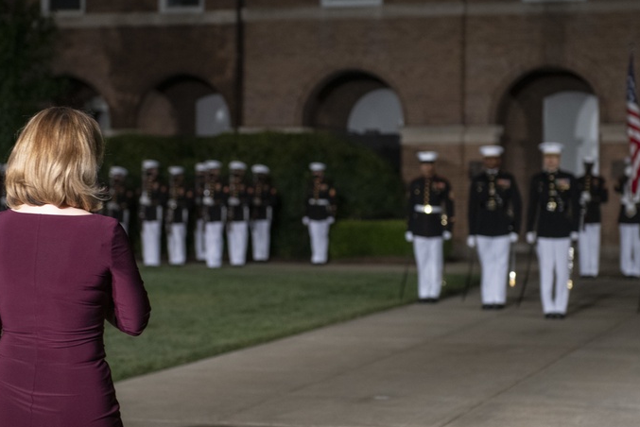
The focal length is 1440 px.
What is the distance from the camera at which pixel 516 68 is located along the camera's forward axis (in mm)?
30773

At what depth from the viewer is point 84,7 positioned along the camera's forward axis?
33.3m

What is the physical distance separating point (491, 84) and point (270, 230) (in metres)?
6.20

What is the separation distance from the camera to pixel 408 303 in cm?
1844

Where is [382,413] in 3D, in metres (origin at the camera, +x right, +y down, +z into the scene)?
(0.42, 1.34, 9.67)

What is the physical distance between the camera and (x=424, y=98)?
31.1 m

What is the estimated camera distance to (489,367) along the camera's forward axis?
12.0 meters

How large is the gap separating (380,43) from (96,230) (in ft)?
91.1

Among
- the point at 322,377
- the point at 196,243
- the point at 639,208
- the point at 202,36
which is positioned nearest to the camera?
the point at 322,377

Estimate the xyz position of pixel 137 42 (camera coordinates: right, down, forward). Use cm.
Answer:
(-421, -394, 3310)

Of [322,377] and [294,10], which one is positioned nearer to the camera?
[322,377]

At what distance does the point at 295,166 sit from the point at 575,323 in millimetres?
12838

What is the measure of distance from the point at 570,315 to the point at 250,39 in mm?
16858

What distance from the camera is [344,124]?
34.2 meters

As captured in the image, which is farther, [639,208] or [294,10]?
[294,10]

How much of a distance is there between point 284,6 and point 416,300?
14530 millimetres

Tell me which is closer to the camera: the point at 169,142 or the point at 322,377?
the point at 322,377

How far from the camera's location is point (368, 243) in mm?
26823

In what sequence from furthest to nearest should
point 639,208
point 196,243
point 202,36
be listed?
point 202,36, point 196,243, point 639,208

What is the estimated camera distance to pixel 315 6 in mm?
31824

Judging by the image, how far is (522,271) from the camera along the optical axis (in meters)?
24.5

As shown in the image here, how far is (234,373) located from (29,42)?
19.4 meters

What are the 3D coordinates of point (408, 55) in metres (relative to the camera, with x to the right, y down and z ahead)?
(1.94, -3.45, 31.28)
